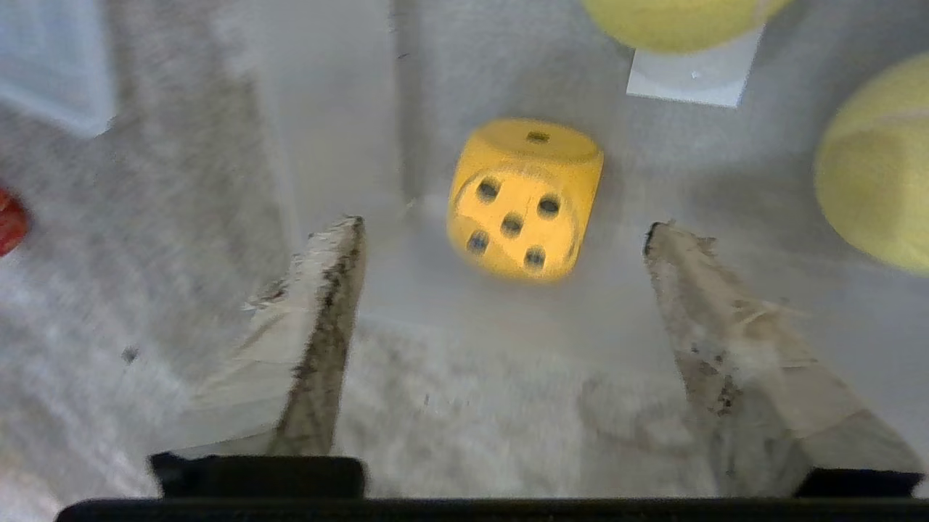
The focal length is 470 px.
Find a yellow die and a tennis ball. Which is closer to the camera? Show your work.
Yellow die: pixel (530, 164), depth ≈ 16.3 cm
Tennis ball: pixel (872, 158), depth ≈ 14.1 cm
Depths: 14.1 < 16.3
Closer: tennis ball
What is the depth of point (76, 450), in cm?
54.3
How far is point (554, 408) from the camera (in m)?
0.28
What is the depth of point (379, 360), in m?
0.30
